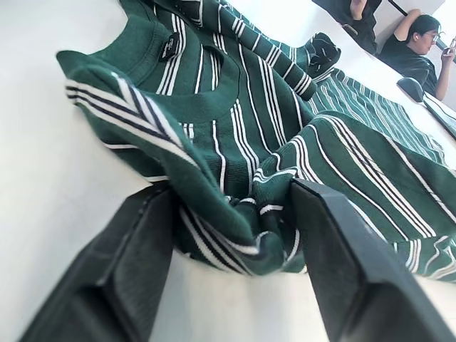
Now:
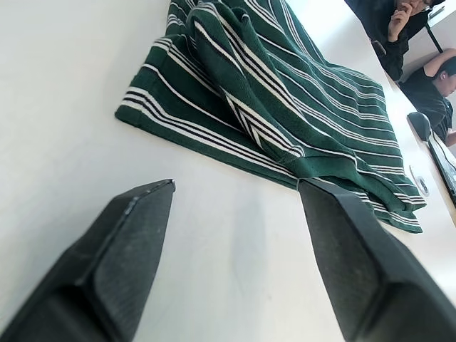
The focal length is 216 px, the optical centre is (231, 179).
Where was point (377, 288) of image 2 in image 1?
on the gripper
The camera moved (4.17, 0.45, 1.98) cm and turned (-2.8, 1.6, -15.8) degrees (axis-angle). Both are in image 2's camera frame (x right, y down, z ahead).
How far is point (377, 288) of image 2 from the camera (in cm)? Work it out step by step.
Same point in image 1: it moves with the camera, so can't triangulate
Depth ≈ 5.3 cm
